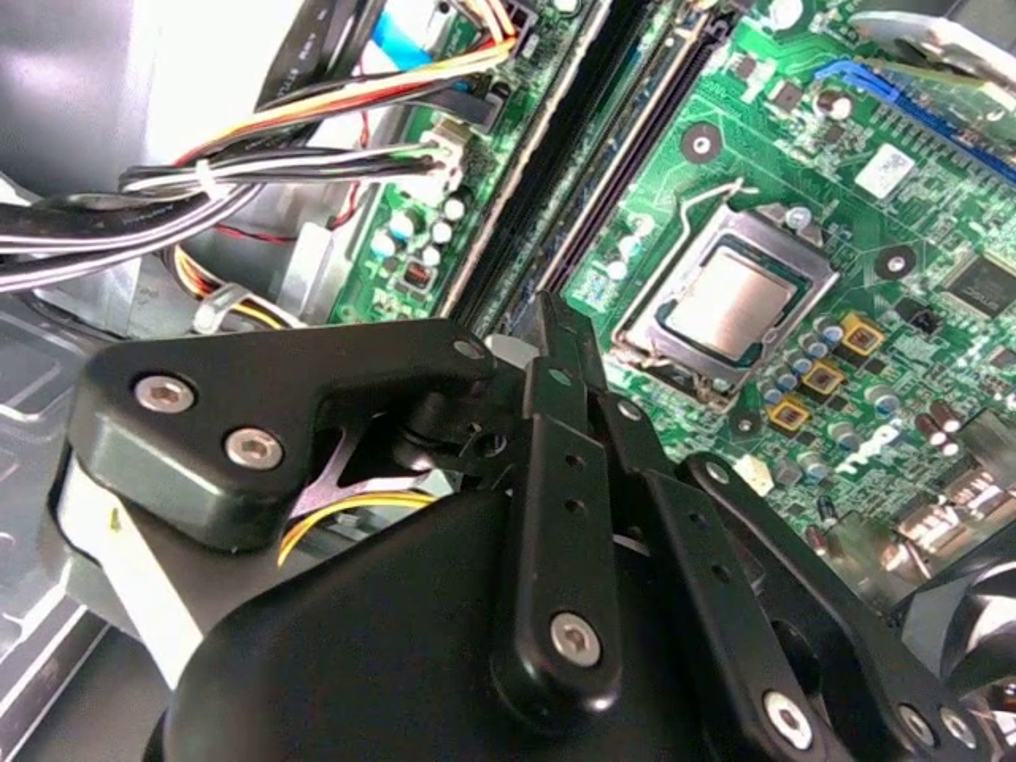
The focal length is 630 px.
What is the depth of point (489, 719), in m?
0.061
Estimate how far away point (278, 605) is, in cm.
6.2
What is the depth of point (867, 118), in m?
0.179
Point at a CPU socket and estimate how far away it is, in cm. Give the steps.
Location: (727, 294)
Edge pixels: (660, 376), (785, 228)
Span in pixels = √((785 − 660)² + (376 − 228)²) = 194 px
True span ≈ 6.5 cm
Depth = focal length × true span ÷ span in pixels = 630 × 6.5 ÷ 194 = 21.1 cm
